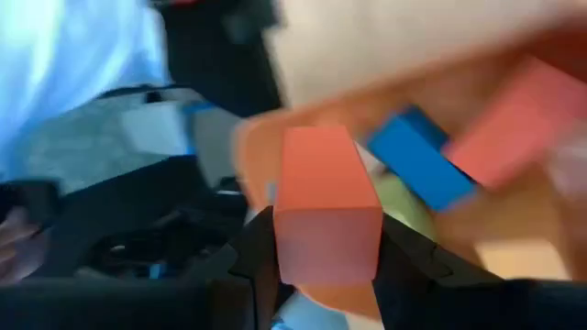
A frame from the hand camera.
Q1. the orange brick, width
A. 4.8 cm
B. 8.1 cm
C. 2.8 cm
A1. C

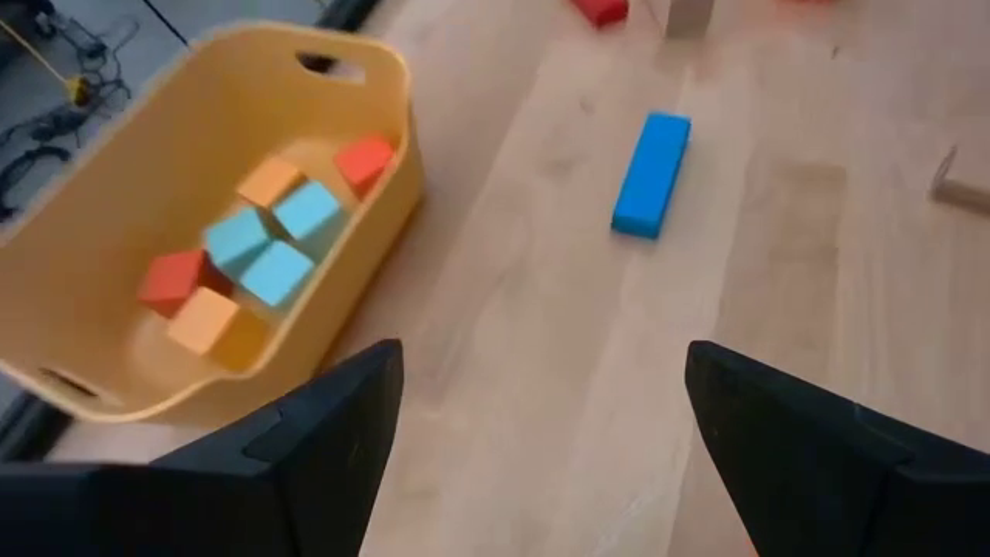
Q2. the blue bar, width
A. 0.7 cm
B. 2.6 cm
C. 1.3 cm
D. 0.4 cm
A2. B

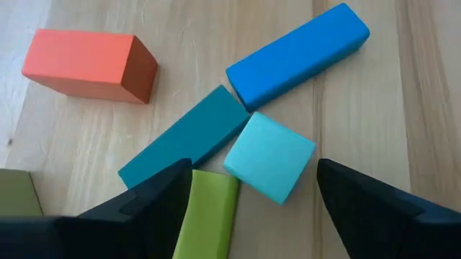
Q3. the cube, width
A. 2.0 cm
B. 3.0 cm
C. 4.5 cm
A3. B

